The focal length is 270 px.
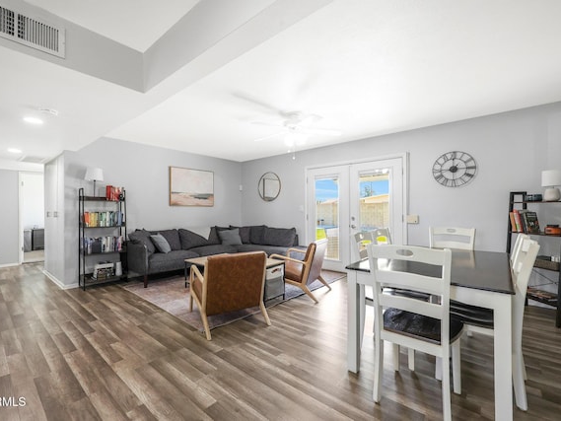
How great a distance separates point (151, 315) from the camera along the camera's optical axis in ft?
10.4

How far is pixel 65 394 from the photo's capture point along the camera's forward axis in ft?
5.85

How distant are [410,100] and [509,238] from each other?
84.1 inches

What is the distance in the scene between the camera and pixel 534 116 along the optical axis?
3549 mm

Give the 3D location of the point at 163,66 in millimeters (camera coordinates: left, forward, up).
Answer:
(893, 2011, 1091)

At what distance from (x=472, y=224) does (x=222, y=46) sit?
4067mm

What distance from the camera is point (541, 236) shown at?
3485mm

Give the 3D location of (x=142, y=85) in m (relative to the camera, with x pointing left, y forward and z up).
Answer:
(1.18, 2.25, 1.06)

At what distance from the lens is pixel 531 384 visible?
1973 millimetres

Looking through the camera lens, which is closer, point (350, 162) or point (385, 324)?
point (385, 324)

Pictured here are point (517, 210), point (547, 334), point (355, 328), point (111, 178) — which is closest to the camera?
point (355, 328)

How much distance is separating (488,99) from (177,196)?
5.38 m

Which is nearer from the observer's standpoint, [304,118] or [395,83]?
[395,83]

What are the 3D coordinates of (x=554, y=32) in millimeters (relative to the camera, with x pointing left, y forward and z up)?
(-1989, 2045, 1298)

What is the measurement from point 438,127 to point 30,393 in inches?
214

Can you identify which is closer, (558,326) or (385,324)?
(385,324)

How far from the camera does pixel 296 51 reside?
2199 mm

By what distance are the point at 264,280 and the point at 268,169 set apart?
3.89 meters

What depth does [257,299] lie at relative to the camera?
296cm

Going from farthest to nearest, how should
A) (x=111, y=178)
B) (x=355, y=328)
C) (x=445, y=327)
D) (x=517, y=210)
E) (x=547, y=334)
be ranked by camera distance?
(x=111, y=178) > (x=517, y=210) > (x=547, y=334) > (x=355, y=328) > (x=445, y=327)

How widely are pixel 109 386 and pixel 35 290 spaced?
347 cm

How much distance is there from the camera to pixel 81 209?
4411 millimetres

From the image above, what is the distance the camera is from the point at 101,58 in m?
1.99
